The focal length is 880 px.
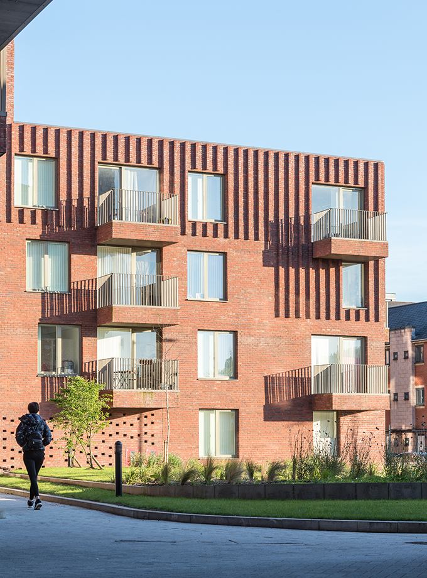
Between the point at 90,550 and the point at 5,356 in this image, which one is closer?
the point at 90,550

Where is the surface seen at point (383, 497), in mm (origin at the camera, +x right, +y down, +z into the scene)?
(3416, 4184, 17547)

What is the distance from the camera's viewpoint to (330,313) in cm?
3616

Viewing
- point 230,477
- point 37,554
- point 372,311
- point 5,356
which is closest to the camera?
point 37,554

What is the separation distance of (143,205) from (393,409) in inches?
1428

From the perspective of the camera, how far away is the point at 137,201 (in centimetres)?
3325

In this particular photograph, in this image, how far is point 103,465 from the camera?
104 feet

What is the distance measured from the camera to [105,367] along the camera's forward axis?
106ft

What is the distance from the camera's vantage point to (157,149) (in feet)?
112

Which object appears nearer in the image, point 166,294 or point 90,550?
point 90,550

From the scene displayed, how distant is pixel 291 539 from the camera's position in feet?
40.5

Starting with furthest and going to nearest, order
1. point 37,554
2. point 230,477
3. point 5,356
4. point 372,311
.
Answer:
point 372,311, point 5,356, point 230,477, point 37,554

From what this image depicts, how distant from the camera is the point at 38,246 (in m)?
32.3

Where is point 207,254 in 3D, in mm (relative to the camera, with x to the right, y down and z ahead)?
(-237, -1357, 34719)

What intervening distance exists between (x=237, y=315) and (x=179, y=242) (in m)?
3.67

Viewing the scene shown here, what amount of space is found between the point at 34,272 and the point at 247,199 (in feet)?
29.7

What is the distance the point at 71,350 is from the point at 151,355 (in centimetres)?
302

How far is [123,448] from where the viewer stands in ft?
106

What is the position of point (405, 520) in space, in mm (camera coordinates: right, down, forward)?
(3046, 3675, 13906)

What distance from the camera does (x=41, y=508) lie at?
667 inches

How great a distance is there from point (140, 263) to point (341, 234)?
27.5ft

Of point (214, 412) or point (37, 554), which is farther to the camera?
point (214, 412)

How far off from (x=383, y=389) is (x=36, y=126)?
17292mm
